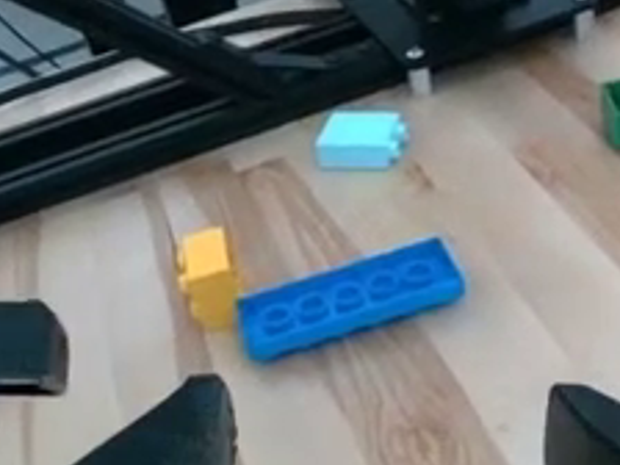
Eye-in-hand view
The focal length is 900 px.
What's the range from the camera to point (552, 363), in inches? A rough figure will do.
approximately 14 inches

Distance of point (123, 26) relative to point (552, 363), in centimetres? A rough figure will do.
approximately 28 centimetres

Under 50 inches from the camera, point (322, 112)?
yes

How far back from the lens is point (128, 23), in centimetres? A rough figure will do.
approximately 48 centimetres

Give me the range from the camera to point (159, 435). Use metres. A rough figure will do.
approximately 0.09 metres

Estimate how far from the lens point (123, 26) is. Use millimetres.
approximately 476 millimetres

